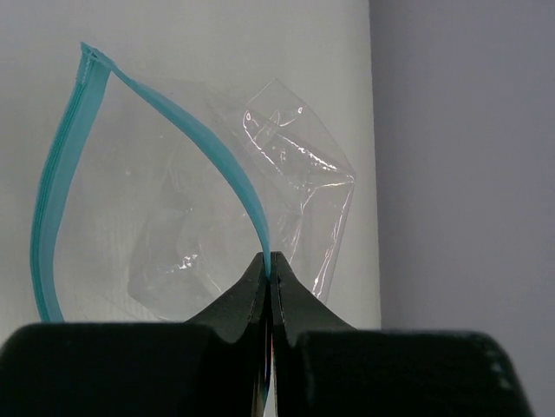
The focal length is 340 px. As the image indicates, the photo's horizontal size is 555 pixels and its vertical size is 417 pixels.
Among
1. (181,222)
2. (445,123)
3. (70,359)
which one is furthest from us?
(445,123)

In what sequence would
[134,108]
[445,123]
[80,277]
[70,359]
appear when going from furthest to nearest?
[445,123] → [134,108] → [80,277] → [70,359]

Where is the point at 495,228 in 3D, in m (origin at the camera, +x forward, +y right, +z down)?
(0.418, 0.271, 0.022)

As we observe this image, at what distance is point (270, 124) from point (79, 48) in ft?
0.624

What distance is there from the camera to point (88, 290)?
263 millimetres

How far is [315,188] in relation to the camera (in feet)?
1.391

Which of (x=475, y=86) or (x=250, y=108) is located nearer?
(x=250, y=108)

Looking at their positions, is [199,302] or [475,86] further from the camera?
[475,86]

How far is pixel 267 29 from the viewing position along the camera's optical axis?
1.232 feet

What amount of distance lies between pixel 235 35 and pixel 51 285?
28.4 cm

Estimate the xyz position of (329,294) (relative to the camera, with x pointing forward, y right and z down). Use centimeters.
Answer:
(43.7, 6.6, 10.6)

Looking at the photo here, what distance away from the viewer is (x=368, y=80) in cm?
49.4

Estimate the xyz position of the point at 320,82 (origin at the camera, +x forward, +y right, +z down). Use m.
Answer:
(0.429, 0.054, -0.164)

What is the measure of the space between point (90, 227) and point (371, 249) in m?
0.369

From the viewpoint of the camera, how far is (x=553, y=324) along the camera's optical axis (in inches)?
14.92

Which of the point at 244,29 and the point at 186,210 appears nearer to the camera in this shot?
the point at 186,210

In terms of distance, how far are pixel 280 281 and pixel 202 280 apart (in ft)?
0.776

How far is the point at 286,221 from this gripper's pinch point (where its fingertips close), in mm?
244

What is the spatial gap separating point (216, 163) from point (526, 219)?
36.0cm

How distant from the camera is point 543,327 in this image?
0.387 meters

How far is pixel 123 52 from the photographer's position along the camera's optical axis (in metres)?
0.279

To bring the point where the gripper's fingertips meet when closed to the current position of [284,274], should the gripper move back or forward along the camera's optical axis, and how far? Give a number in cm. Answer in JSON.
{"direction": "back", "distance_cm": 3.5}

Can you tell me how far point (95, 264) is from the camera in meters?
0.267

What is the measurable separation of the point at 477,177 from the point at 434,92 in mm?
132

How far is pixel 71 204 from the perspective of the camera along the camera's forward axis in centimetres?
25.6

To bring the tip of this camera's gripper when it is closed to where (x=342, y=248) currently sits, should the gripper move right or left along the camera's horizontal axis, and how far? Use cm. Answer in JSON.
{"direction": "right", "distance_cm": 9.1}

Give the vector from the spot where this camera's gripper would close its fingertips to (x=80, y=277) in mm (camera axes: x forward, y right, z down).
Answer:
(111, -148, 31)
